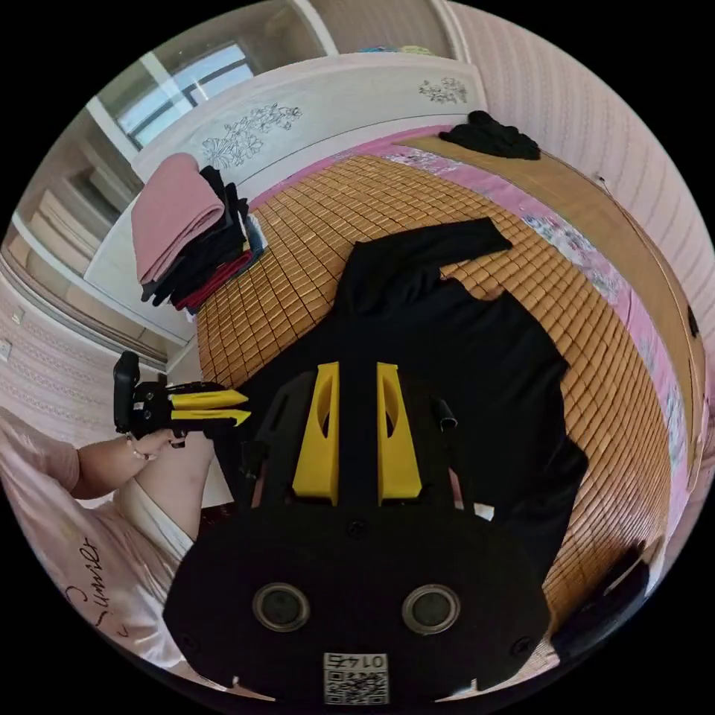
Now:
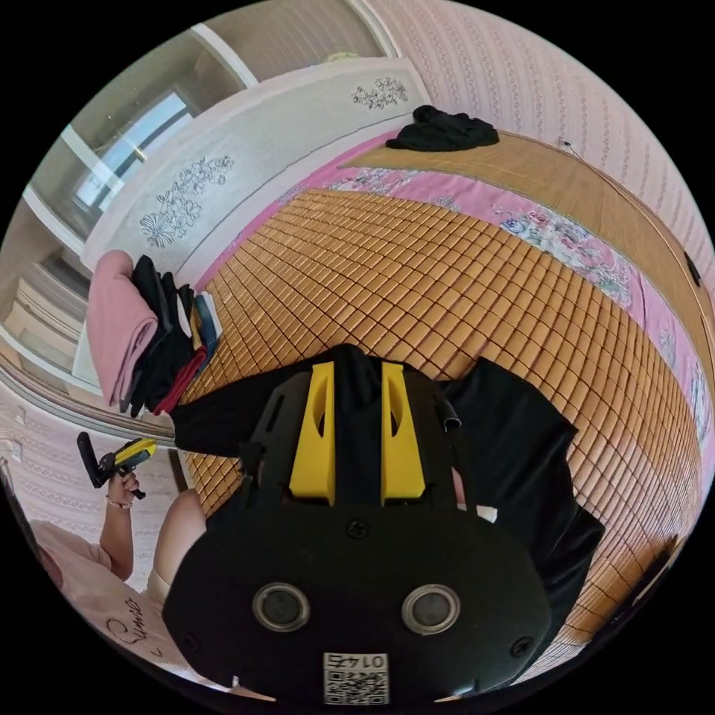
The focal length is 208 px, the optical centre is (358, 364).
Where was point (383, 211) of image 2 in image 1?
[431, 185]
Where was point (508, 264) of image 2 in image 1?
[521, 243]
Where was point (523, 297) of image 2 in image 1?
[529, 267]
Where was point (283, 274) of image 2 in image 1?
[337, 210]
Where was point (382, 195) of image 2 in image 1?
[430, 173]
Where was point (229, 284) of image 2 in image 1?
[277, 212]
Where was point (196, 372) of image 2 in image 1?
[235, 274]
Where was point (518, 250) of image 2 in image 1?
[531, 237]
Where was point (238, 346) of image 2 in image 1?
[286, 256]
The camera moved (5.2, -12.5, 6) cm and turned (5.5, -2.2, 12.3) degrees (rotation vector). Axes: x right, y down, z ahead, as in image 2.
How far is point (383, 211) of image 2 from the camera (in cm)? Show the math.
In image 1: (431, 185)
Lens distortion: too large to triangulate
Depth ≈ 38.7 cm
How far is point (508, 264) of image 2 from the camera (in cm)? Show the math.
In image 1: (521, 243)
Lens distortion: too large to triangulate
Depth ≈ 25.7 cm
